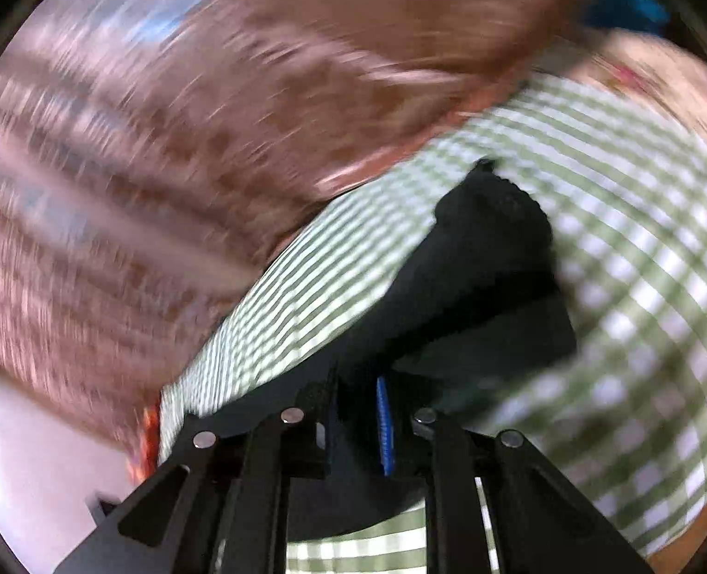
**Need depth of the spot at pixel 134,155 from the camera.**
about 315 mm

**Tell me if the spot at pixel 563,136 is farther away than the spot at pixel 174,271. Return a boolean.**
false

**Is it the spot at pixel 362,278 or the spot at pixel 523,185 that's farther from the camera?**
the spot at pixel 362,278

